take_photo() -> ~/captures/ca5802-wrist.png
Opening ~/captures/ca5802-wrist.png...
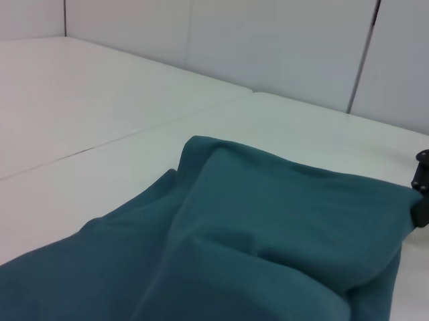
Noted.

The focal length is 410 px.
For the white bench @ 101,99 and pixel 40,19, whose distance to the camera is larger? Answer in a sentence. Of the white bench @ 101,99 and pixel 40,19, the camera is farther from pixel 40,19.
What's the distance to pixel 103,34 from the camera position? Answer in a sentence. The z-distance from the camera to pixel 103,34 is 1.050 m.
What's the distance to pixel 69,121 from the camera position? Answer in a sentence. From the lens, pixel 69,121 is about 0.575 m away.
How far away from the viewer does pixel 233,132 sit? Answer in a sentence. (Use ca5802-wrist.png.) In camera coordinates, pixel 233,132 has a depth of 0.617 m.
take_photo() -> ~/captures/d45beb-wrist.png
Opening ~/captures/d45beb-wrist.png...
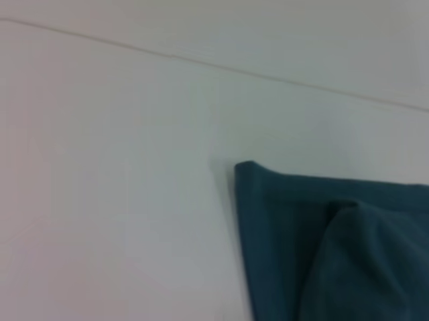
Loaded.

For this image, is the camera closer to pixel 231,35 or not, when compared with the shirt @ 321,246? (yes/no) No.
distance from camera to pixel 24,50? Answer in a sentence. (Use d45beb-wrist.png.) Pixel 24,50 is at a depth of 0.265 m.
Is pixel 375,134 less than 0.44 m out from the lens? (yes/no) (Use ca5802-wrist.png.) No.
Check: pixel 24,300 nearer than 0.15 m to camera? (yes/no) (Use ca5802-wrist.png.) No.
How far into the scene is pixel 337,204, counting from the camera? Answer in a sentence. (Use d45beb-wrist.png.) Seen from the camera, pixel 337,204 lies at a depth of 0.271 m.
